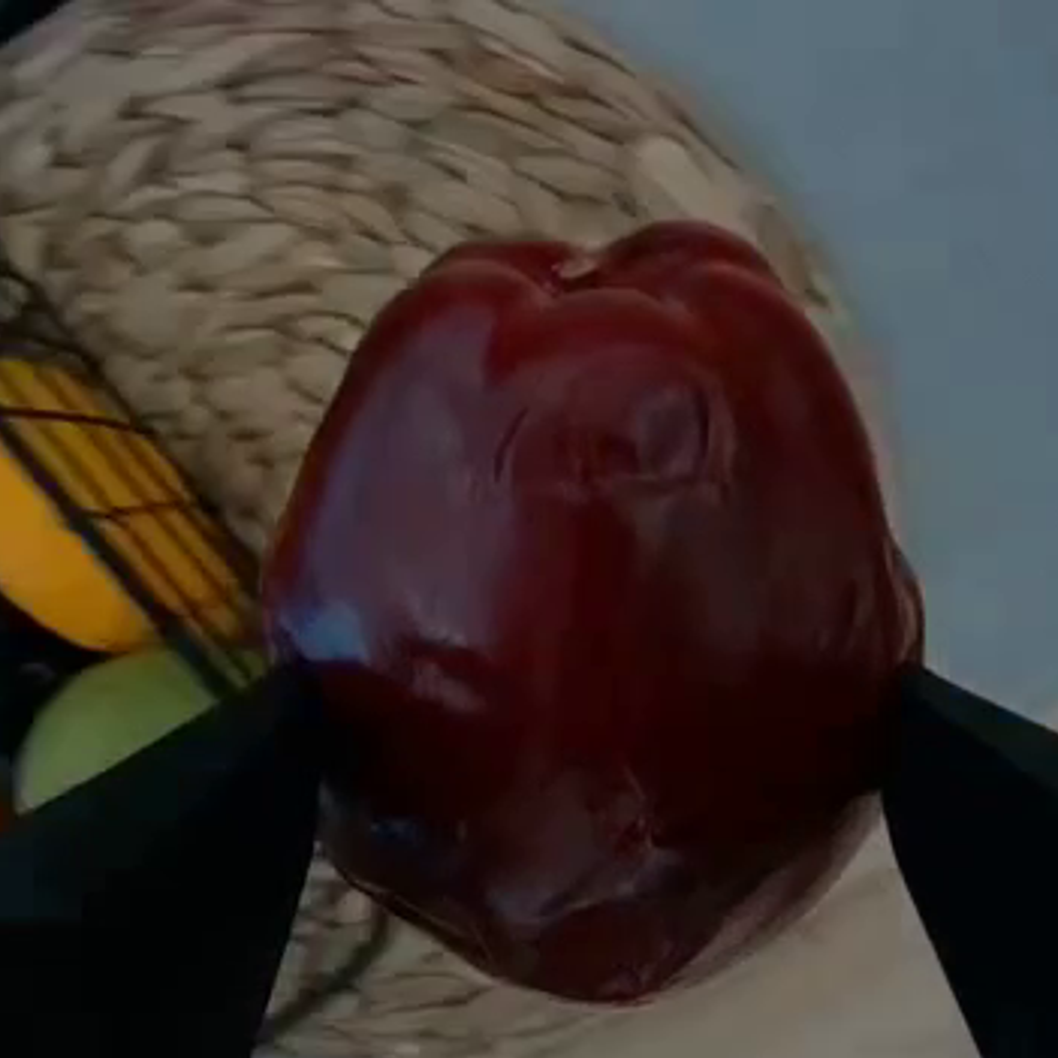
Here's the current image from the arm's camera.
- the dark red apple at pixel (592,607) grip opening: 6.1 cm.
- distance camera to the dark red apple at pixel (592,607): 8.8 cm.
